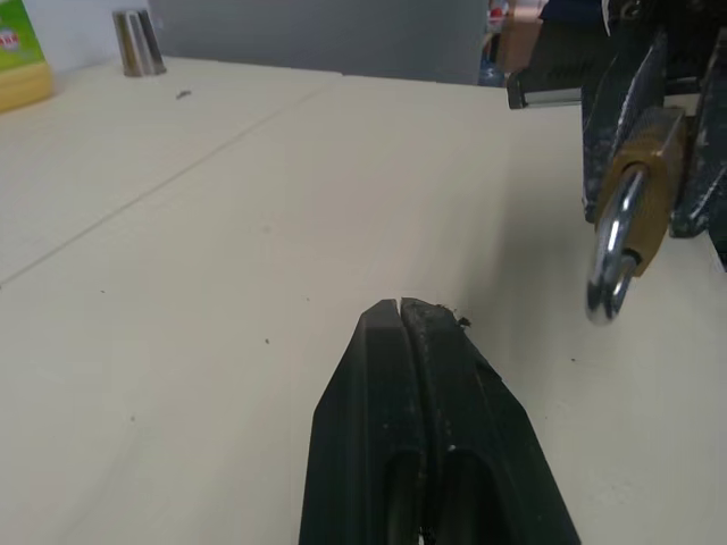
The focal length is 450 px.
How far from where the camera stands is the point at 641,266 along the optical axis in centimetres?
8.5

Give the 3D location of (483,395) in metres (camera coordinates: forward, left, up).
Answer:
(0.065, -0.017, -0.018)

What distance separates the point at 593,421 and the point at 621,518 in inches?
1.38

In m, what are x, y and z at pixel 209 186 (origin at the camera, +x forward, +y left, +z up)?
(0.328, 0.113, 0.065)

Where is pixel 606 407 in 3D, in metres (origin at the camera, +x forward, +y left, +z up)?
(0.170, -0.093, -0.051)

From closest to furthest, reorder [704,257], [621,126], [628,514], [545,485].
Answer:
1. [545,485]
2. [621,126]
3. [628,514]
4. [704,257]

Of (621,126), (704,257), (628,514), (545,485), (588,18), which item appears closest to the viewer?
(545,485)

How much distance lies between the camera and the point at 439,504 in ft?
0.20

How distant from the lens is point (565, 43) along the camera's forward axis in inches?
4.30

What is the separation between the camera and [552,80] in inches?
4.33

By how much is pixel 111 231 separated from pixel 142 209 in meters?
0.03

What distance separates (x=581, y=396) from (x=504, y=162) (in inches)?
8.74

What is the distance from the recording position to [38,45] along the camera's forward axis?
488 millimetres

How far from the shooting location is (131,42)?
0.55 m

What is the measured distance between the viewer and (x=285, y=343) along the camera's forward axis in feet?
0.65

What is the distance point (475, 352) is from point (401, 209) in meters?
0.23

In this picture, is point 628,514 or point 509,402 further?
point 628,514

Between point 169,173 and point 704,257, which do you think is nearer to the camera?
point 704,257

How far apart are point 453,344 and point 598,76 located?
7.4 cm

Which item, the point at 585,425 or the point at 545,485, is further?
the point at 585,425

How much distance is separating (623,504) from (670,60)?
0.433 ft

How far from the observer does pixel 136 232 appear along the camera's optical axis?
0.912 ft

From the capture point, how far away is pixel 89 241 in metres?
0.27
